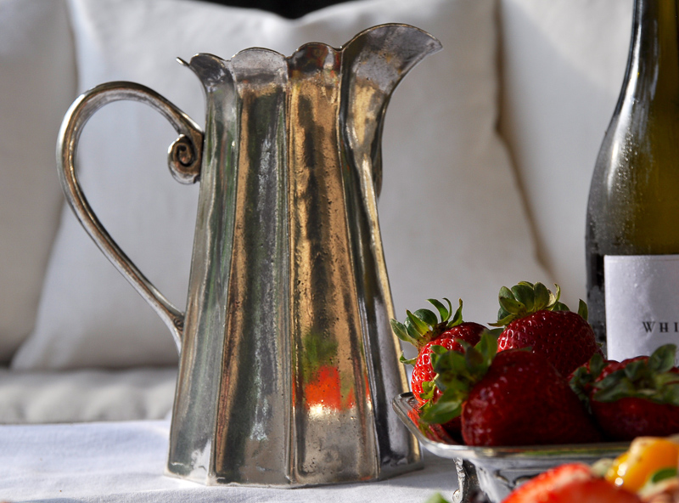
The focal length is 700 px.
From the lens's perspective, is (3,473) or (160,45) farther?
(160,45)

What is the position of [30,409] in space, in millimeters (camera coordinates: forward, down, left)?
(623, 141, 276)

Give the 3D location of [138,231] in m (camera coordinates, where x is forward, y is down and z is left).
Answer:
(0.86, -0.02, 0.25)

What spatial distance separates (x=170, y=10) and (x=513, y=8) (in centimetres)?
46

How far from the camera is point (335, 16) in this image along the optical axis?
2.91 feet

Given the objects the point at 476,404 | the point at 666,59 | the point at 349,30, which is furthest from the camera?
the point at 349,30

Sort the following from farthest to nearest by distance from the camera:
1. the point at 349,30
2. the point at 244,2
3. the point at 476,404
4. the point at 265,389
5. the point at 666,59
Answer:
the point at 244,2
the point at 349,30
the point at 666,59
the point at 265,389
the point at 476,404

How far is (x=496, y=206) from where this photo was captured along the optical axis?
87 cm

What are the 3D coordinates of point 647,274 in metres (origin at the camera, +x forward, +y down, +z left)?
(0.43, 0.01, -0.19)

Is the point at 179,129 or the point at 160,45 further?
the point at 160,45

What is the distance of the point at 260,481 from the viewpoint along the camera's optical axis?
1.23ft

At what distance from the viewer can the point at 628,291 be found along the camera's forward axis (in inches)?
17.5

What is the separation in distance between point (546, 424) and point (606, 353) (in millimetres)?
282

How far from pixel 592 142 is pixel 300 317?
25.1 inches

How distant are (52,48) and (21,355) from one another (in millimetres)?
398

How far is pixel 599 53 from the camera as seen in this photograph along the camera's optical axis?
876 mm

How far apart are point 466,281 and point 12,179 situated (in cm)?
57

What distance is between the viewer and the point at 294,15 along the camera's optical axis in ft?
3.77

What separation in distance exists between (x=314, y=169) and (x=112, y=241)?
0.47 ft

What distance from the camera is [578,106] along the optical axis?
0.91 meters

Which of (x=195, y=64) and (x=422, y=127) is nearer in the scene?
(x=195, y=64)

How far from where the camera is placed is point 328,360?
39 centimetres

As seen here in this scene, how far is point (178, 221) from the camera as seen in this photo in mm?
858
